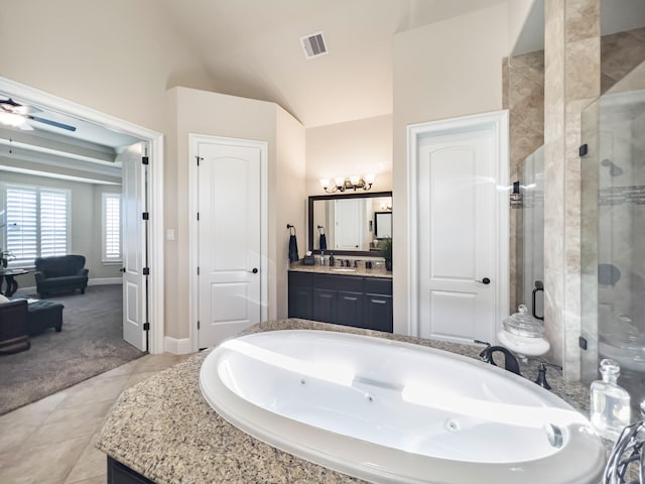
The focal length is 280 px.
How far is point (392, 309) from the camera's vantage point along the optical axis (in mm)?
2898

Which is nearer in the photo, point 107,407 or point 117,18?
point 107,407

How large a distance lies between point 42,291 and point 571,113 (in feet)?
26.4

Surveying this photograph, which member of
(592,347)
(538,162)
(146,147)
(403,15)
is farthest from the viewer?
(146,147)

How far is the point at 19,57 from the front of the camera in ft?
6.38

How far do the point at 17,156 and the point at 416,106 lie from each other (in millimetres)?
6851

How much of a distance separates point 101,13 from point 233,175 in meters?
1.71

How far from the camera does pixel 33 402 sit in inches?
86.3

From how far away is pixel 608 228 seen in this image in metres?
1.28

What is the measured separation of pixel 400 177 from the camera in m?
2.61

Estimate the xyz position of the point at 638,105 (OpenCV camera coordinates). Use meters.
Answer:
(1.47, -0.64, 1.30)

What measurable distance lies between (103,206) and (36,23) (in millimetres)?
5951

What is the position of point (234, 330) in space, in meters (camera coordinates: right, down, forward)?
(-1.01, 1.01, 3.21)

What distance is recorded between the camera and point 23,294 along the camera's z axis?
18.2 feet

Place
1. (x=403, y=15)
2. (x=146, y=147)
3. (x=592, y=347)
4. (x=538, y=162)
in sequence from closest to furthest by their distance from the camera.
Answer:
(x=592, y=347)
(x=538, y=162)
(x=403, y=15)
(x=146, y=147)

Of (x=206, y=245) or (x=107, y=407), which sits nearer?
(x=107, y=407)

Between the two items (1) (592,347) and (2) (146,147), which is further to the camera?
(2) (146,147)

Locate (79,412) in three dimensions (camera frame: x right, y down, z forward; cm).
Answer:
(-182, 128, 209)

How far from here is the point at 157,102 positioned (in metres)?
2.93

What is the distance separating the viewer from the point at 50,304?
12.0ft

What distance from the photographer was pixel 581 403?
1023 mm

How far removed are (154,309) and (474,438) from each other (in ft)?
9.93

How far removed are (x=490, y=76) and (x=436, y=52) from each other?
51 cm
